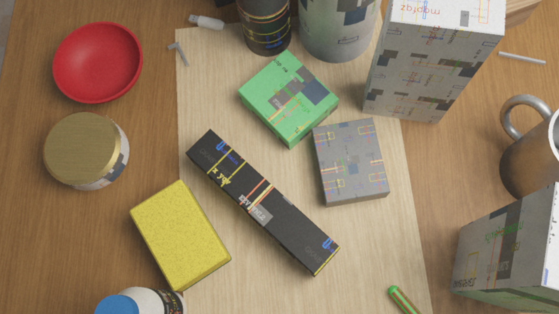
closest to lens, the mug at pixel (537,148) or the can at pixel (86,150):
The mug.
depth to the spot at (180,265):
47 cm.
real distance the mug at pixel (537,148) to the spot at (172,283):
36 cm.
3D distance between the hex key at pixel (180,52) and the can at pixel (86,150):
16 cm.
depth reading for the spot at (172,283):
46 cm.
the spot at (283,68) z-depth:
53 cm.
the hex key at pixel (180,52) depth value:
57 cm.
